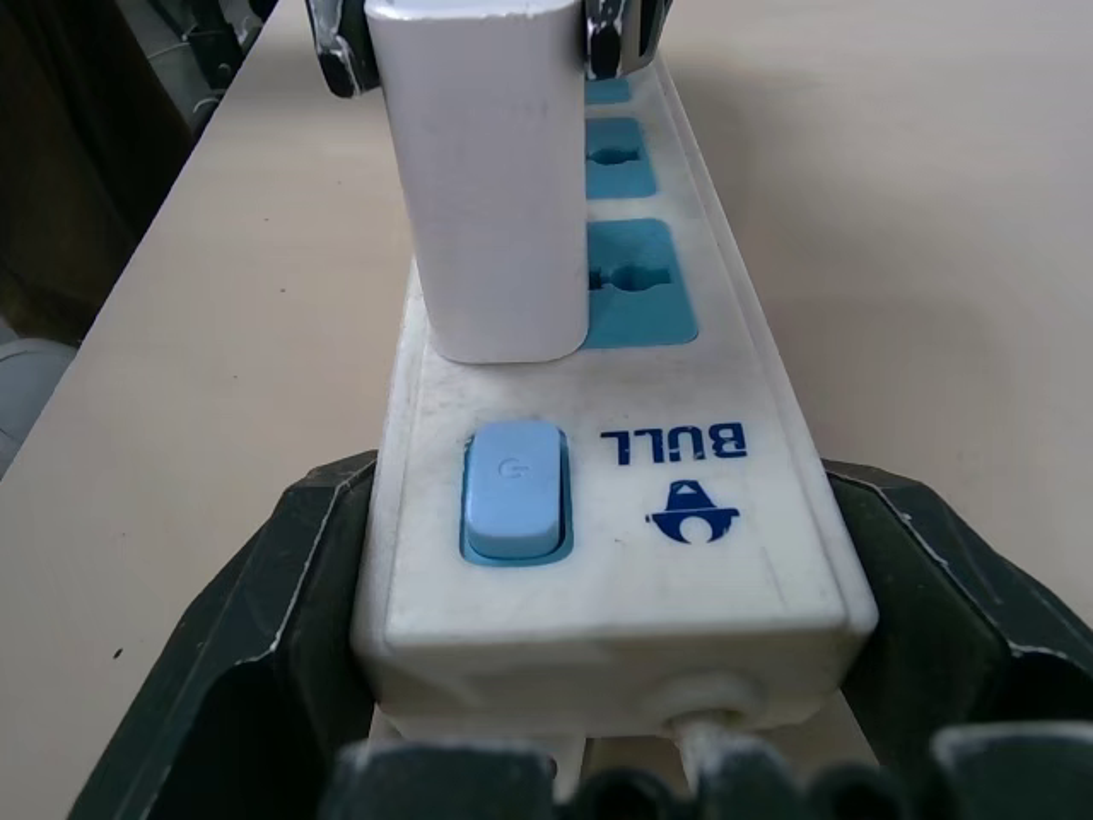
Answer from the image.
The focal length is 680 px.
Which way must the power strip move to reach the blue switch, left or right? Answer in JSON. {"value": "left"}
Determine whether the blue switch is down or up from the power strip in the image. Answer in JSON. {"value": "up"}
